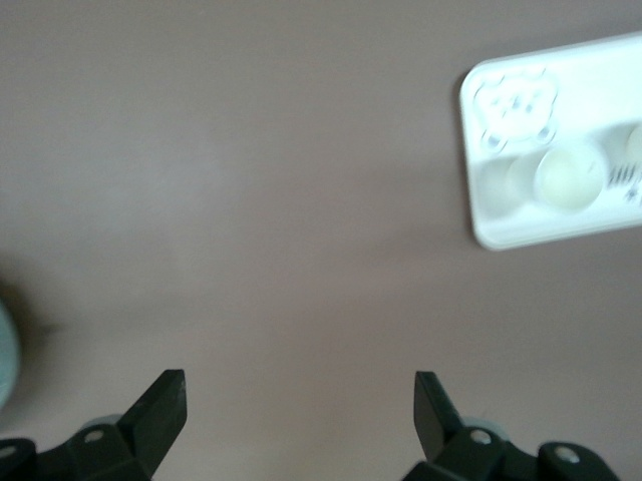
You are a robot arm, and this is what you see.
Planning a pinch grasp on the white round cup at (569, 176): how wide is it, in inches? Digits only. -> 2.8
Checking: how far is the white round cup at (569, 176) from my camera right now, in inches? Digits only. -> 17.1
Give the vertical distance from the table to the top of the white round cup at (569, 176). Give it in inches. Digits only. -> 2.2
